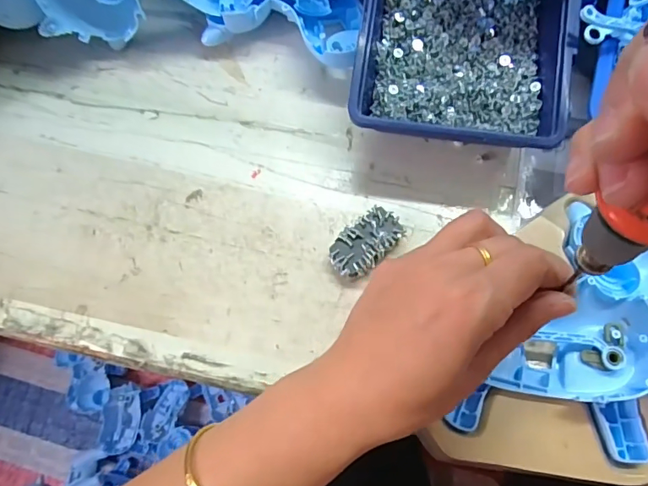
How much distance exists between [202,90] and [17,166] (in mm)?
149

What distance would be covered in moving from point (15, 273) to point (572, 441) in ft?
1.25

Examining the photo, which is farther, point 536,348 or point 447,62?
point 447,62

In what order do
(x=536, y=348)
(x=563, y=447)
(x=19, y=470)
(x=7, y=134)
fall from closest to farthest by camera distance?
(x=563, y=447)
(x=536, y=348)
(x=7, y=134)
(x=19, y=470)

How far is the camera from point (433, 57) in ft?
1.13

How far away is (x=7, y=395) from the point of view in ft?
3.39

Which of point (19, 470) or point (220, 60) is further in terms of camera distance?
point (19, 470)

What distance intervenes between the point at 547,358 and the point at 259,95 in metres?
0.29

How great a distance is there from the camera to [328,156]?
366 millimetres

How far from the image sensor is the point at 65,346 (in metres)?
0.34

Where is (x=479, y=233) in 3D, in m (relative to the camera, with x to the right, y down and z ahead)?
(0.076, -0.005, 0.226)

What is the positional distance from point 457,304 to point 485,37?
24.1cm

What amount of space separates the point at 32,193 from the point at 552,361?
38.3 cm

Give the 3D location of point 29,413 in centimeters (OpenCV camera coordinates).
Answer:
(-59.6, 34.8, 102.7)

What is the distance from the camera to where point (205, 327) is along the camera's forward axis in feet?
1.09

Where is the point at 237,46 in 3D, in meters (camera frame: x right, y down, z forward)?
(-0.071, -0.164, 0.405)

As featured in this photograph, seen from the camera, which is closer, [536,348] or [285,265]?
[536,348]

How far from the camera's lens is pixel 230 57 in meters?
0.40

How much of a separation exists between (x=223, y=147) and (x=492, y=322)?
10.16 inches

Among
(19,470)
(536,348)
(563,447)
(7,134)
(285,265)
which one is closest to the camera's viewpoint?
(563,447)

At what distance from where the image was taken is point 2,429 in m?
1.03

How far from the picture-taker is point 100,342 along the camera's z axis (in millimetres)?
332

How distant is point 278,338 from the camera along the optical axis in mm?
324
